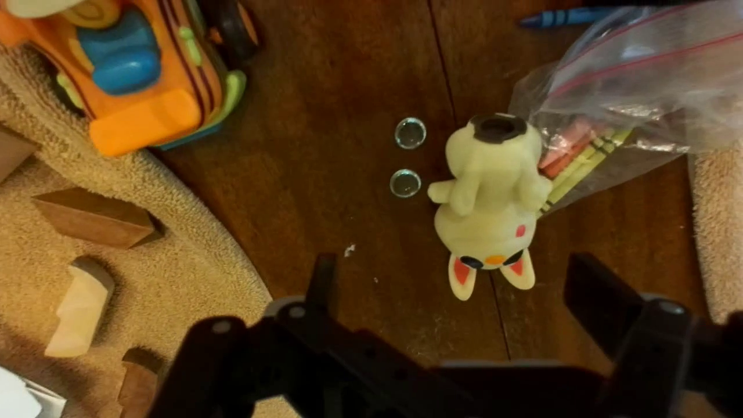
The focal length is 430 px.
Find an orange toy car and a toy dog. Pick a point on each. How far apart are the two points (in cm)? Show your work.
Orange toy car: pixel (132, 50), depth ≈ 18.0 cm
Toy dog: pixel (491, 201), depth ≈ 23.0 cm
Offset across the image ≈ 17.7 cm
Depth offset = 23.0 - 18.0 = 5.0 cm
Distance = √(offset across the image² + depth offset²) = √(17.7² + 5.0²) = 18.4 cm
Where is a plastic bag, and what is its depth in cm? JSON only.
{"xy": [633, 105], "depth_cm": 21.8}
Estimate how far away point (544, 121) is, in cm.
25.6
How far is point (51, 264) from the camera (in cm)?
26.5
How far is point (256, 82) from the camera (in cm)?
23.7
